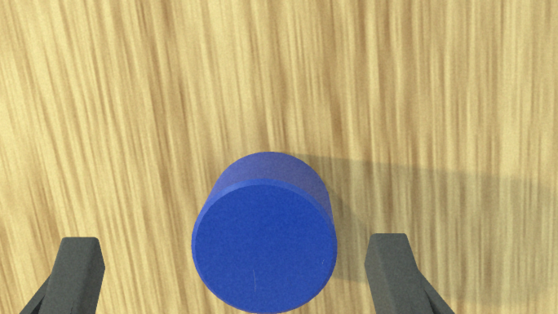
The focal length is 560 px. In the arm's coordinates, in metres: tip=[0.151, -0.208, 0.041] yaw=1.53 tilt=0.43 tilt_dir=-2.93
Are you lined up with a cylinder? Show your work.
Cylinder: at (266, 235)
Spot straight below the gripper: (245, 215)
Error right in the image ≈ 0.006 m
Error up in the image ≈ -0.007 m
Image right, in the arm's axes = (cos(yaw), sin(yaw)) = (cos(1.53), sin(1.53)) = (0.041, 0.999)
Image up, in the arm's axes = (-sin(yaw), cos(yaw)) = (-0.999, 0.041)
Move = error right × image right + error up × image up = 0.006 × (0.041, 0.999) + (-0.007) × (-0.999, 0.041) = (0.007, 0.006) m
Target = tip + move = (0.151, -0.208) + (0.007, 0.006) = (0.158, -0.202) m
Distance to move = √(0.007² + 0.006²) = 0.009 m
Lined up (within 0.02 m)? 0.009 < 0.02, so yes
